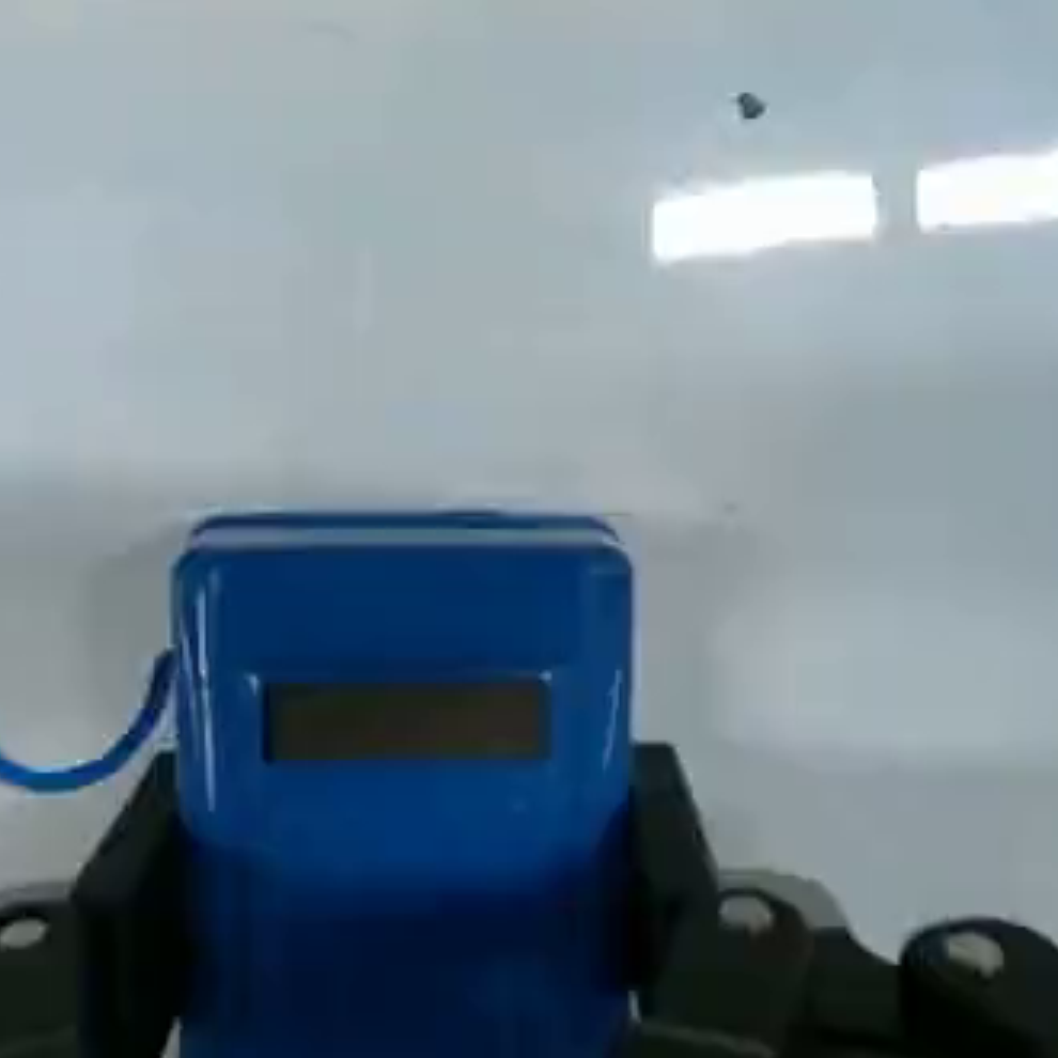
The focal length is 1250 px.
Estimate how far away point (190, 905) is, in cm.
13.1
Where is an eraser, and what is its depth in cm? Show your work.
Location: (399, 687)
Opposite edges: (184, 815), (623, 815)
Size in the image = 623 - 184 = 439 px
Physical size: about 4.5 cm
Depth = focal length * physical size / size in the image = 1250 * 4.5 / 439 = 12.8 cm
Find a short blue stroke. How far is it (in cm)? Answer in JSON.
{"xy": [49, 783], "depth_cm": 16.6}
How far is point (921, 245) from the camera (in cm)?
16.9
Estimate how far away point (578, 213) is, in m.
0.169
